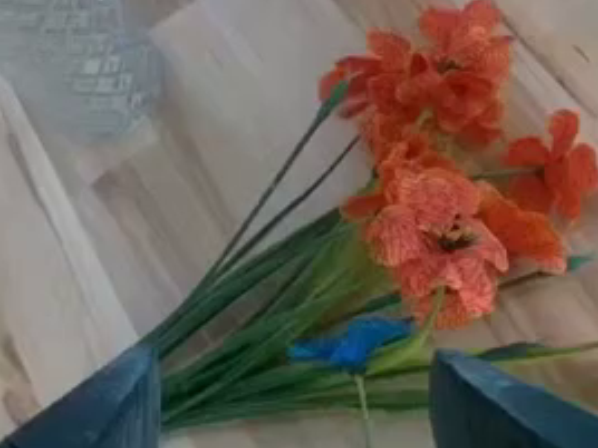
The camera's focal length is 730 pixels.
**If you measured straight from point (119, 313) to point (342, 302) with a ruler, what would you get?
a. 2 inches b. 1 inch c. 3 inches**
c.

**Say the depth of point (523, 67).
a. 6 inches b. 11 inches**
b.

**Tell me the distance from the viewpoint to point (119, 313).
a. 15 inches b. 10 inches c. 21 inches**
b.

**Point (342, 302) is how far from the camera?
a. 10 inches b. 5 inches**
a.

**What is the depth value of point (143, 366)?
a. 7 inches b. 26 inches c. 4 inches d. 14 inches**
c.

